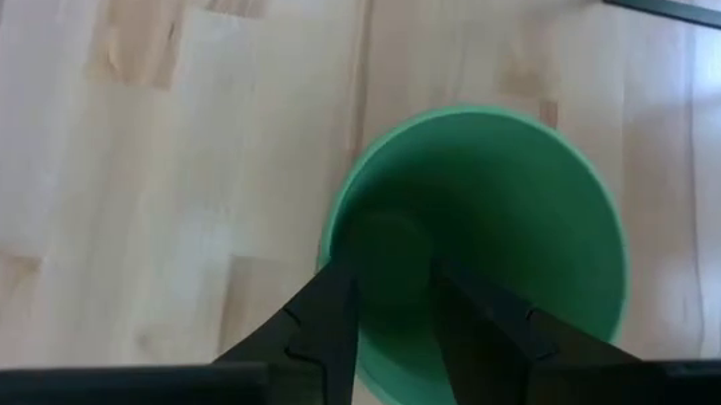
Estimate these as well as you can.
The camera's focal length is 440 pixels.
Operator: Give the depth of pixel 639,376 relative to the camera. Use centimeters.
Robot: 4.2
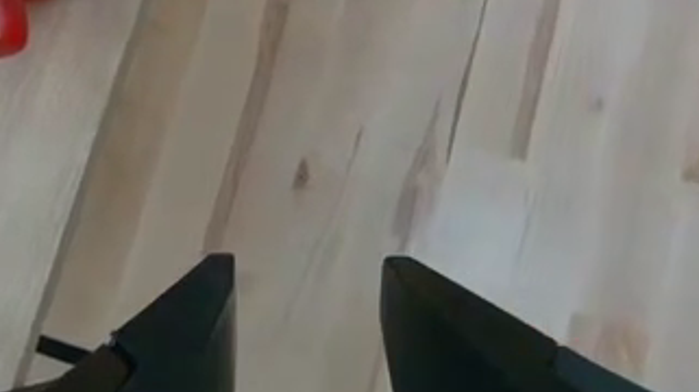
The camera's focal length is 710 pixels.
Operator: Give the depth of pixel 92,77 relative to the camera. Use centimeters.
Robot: 30.8
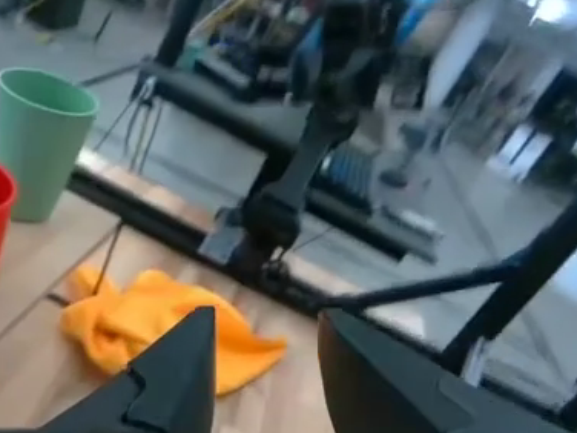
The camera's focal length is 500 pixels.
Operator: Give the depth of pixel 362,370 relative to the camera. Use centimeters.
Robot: 8.1
